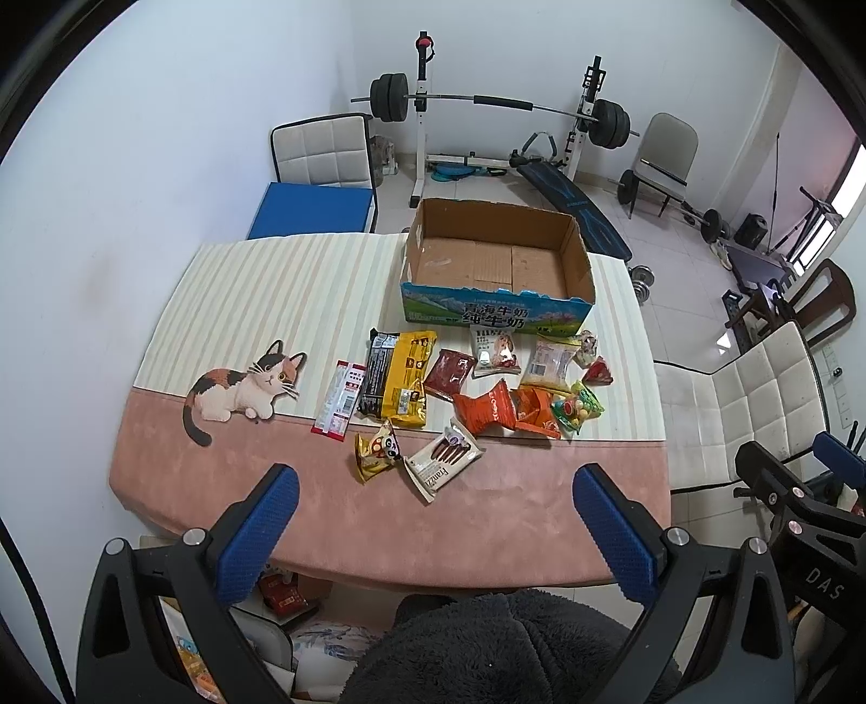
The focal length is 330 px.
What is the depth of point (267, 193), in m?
1.06
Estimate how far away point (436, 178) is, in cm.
206.3
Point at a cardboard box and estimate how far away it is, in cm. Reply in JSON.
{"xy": [497, 265], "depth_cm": 70.0}
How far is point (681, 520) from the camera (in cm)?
104.6
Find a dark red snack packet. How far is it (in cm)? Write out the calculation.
Position in the image: (452, 367)
Opposite edges: (433, 366), (463, 382)
Size in the image = √((463 - 433)² + (382 - 366)²) = 34 px
Physical size ≈ 6.0 cm
Distance = focal length × physical size / size in the image = 330 × 6.0 / 34 = 58.2 cm
